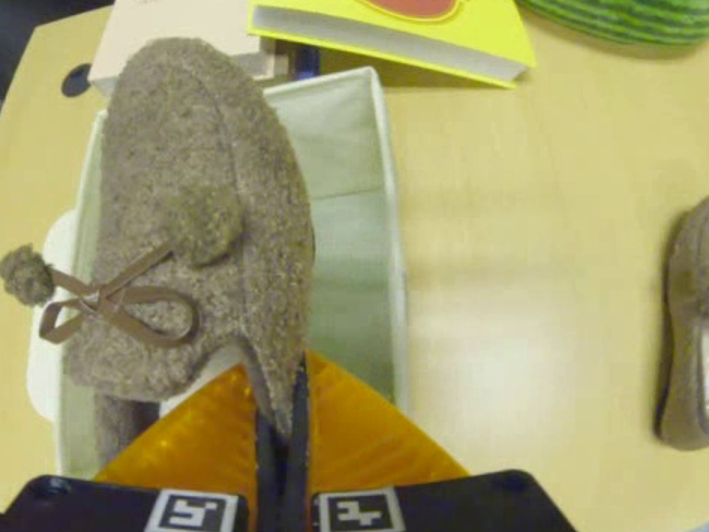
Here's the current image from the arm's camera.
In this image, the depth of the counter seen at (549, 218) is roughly 0.39 m.
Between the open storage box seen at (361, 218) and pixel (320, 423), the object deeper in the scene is the open storage box seen at (361, 218).
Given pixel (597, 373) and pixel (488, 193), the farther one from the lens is pixel (488, 193).
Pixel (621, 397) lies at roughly 0.34 m from the camera.
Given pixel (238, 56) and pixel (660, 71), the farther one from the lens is pixel (660, 71).
